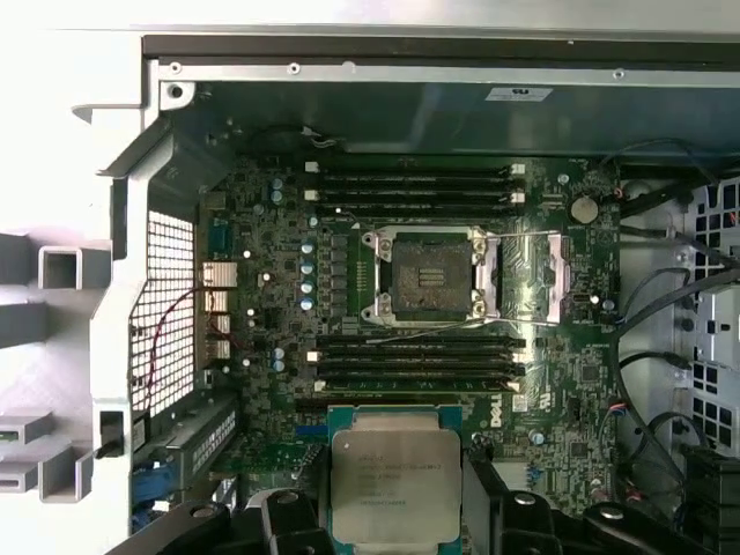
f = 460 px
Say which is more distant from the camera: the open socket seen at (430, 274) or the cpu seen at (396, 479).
the open socket
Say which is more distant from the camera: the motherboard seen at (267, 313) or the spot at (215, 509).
the motherboard seen at (267, 313)
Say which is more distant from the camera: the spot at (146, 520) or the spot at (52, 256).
the spot at (52, 256)
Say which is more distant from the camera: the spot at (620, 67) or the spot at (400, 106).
the spot at (400, 106)
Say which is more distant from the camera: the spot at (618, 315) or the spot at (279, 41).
the spot at (618, 315)
